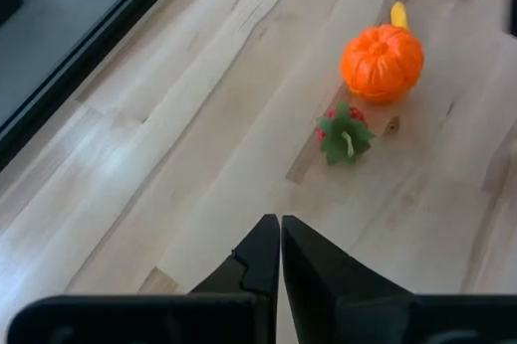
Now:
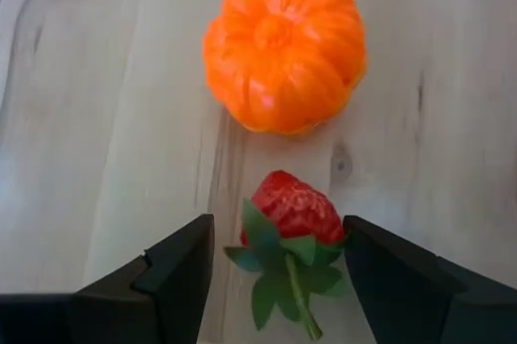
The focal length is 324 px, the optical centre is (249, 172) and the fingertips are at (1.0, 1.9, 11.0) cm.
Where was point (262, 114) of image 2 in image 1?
[361, 81]
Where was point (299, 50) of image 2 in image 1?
[387, 56]
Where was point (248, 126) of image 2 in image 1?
[352, 89]
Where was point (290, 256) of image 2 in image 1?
[348, 134]
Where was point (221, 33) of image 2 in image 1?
[355, 43]
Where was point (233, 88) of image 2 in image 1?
[352, 66]
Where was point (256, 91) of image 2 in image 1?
[362, 67]
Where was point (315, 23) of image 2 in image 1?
[398, 47]
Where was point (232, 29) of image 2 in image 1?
[361, 43]
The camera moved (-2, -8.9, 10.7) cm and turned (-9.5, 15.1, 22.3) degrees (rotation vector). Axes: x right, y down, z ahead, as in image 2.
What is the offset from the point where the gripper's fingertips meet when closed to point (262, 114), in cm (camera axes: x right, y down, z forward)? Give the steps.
Match in image 1: (361, 81)
Lens distortion: small
Without the rotation = (361, 81) rotated by (9.5, -15.1, -22.3) degrees = (224, 5)
Disparity in y = 5 − 114 = -109 px
Pixels from centre = 5 − 172 = -167 px
Depth = (focal length × move down − pixels from centre × move ahead) ÷ disparity = (324 × (-8.9) − (-167) × 10.7) ÷ (-109) = (-2883.6 − (-1786.9)) ÷ (-109) = -1096.7 ÷ (-109) = 10.1 cm
Right of the camera = (x − centre x) × depth ÷ focal length = (262 − 249) × 10.1 ÷ 324 = 0.4 cm
Down from the camera = (y − centre y) × depth ÷ focal length = (114 − 172) × 10.1 ÷ 324 = -1.8 cm
From the fingertips = (right, down, depth) − fingertips = (0.4, -1.8, 10.1) − (1.0, 1.9, 11.0) = (-0.6, -3.7, -0.9) cm
Between the fingers? no
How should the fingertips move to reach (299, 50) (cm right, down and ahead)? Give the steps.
Match in image 1: (387, 56)
Lens distortion: small
Without the rotation = (387, 56) rotated by (9.5, -15.1, -22.3) degrees = (239, -29)
Disparity in y = -29 − 50 = -79 px
Pixels from centre = -29 − 172 = -201 px
Depth = (focal length × move down − pixels from centre × move ahead) ÷ disparity = (324 × (-8.9) − (-201) × 10.7) ÷ (-79) = (-2883.6 − (-2150.7)) ÷ (-79) = -732.9 ÷ (-79) = 9.3 cm
Right of the camera = (x − centre x) × depth ÷ focal length = (299 − 249) × 9.3 ÷ 324 = 1.4 cm
Down from the camera = (y − centre y) × depth ÷ focal length = (50 − 172) × 9.3 ÷ 324 = -3.5 cm
From the fingertips = (right, down, depth) − fingertips = (1.4, -3.5, 9.3) − (1.0, 1.9, 11.0) = (0.4, -5.4, -1.7) cm
Between the fingers? no
